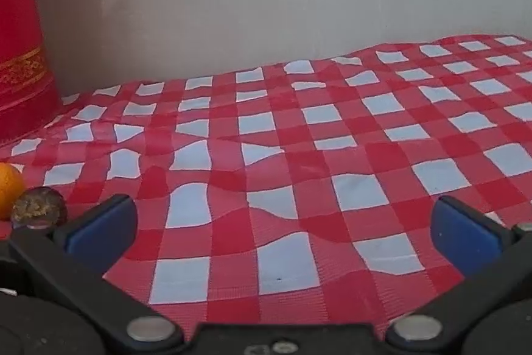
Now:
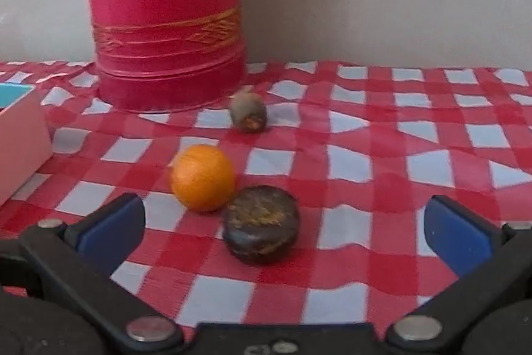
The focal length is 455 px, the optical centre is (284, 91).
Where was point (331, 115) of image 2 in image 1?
[117, 128]
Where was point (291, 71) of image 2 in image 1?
[96, 97]
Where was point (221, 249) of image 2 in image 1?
hidden
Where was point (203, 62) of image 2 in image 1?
[15, 100]
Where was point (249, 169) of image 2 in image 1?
[46, 182]
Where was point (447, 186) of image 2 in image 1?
[201, 170]
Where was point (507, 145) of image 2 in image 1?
[274, 128]
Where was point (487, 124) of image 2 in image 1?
[260, 113]
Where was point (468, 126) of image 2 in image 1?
[240, 118]
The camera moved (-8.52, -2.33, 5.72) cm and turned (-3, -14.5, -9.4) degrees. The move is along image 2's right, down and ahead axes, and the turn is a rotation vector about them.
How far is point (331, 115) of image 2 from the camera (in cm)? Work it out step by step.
Same point in image 1: (117, 128)
Lens distortion: too large to triangulate
Estimated depth ~ 35.4 cm
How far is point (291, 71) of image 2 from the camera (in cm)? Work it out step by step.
Same point in image 1: (96, 97)
Lens distortion: too large to triangulate
Estimated depth ~ 45.4 cm
